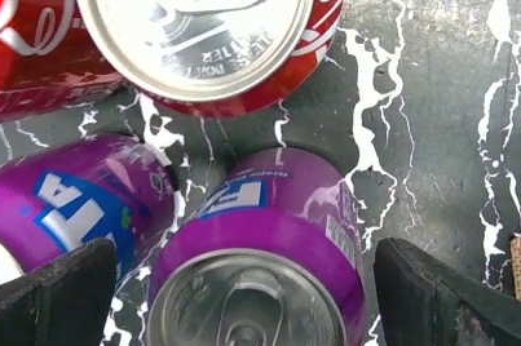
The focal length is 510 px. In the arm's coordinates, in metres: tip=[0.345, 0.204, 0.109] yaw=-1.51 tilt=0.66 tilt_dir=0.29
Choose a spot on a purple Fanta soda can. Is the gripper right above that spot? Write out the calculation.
Purple Fanta soda can: at (256, 324)
Going straight down, the gripper lands at: (246, 247)
Gap right in the image ≈ 0.007 m
Gap up in the image ≈ -0.012 m
Image right, in the arm's axes = (cos(yaw), sin(yaw)) = (cos(-1.51), sin(-1.51)) = (0.061, -0.998)
Image up, in the arm's axes = (-sin(yaw), cos(yaw)) = (0.998, 0.061)
Move = gap right * image right + gap up * image up = 0.007 * (0.061, -0.998) + (-0.012) * (0.998, 0.061) = (-0.012, -0.008) m
Goal = tip + move = (0.345, 0.204) + (-0.012, -0.008) = (0.333, 0.196) m
Length of the move = sqrt((-0.012)^2 + (-0.008)^2) = 0.014 m
Lined up (within 0.02 m)? 0.014 < 0.02, so yes
